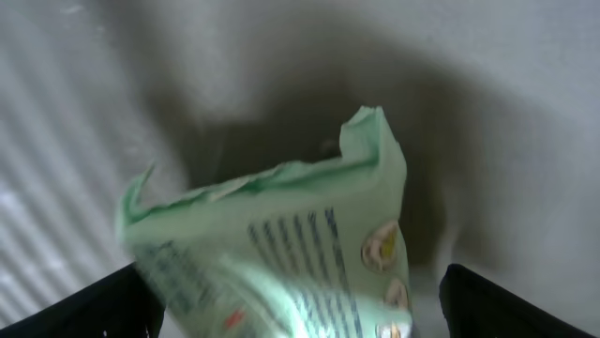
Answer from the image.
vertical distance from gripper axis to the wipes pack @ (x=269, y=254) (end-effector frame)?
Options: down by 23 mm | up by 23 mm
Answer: up by 23 mm
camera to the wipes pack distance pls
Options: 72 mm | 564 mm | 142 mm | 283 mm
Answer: 72 mm
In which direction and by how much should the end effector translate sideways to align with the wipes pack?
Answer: Left by 6 mm.
